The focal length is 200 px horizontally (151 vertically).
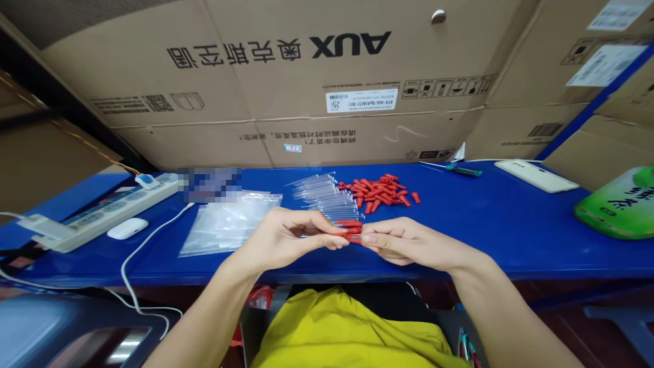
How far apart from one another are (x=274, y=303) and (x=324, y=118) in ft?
2.18

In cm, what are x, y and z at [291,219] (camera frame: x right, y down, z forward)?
(-3.9, 5.3, 22.1)

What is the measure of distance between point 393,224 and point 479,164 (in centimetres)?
48.8

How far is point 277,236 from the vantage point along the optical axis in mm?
218

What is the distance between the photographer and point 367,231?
24.4cm

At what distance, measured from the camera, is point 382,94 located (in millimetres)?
443

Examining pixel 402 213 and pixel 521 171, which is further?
pixel 521 171

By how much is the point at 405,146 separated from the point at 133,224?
0.66m

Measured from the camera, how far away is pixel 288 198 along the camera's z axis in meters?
0.46

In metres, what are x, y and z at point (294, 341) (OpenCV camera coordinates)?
(-0.057, 0.355, 0.306)

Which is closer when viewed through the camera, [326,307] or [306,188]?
[326,307]

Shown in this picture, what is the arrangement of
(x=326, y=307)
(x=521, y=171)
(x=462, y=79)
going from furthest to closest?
(x=521, y=171) > (x=462, y=79) > (x=326, y=307)

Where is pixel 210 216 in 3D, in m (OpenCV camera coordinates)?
(-0.238, 0.088, 0.408)

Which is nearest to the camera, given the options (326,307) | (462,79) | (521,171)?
(326,307)

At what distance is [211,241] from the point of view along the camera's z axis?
0.36 metres

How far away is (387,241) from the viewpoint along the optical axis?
22.8 cm

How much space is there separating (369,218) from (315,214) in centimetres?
20.6

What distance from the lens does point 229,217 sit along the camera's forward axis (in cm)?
40.1

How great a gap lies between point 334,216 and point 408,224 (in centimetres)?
18.5

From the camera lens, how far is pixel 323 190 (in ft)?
1.57

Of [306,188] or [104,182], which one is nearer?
[306,188]

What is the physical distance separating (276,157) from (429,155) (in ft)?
1.40

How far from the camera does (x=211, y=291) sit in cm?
21.4
